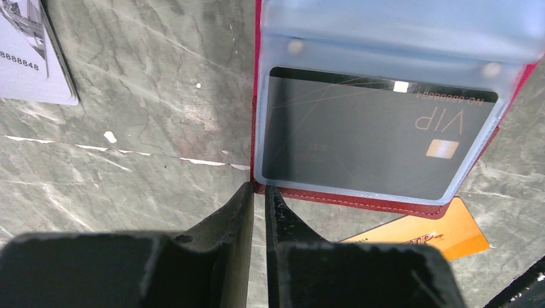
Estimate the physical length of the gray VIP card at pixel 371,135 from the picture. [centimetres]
9 centimetres
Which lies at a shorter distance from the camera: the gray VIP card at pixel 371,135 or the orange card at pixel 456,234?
the gray VIP card
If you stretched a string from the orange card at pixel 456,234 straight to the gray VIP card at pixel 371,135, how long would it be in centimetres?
10 centimetres
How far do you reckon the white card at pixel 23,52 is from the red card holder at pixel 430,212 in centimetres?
20 centimetres
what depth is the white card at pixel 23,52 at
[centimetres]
12 centimetres
